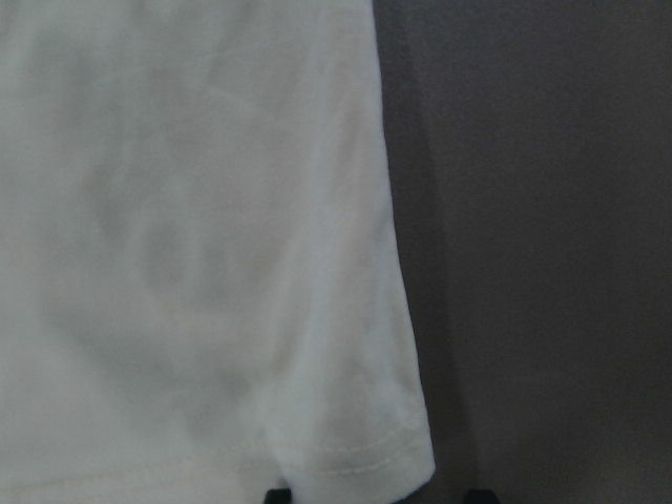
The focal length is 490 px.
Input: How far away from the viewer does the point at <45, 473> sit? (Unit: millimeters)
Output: About 156 millimeters
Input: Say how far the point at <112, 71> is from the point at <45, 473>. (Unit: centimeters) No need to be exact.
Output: About 13 centimeters
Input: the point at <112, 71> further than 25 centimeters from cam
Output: No
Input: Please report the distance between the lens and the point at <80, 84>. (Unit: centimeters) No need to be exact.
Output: About 15 centimeters
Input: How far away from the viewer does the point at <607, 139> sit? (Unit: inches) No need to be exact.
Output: About 5 inches
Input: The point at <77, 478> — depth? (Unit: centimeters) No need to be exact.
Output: About 15 centimeters
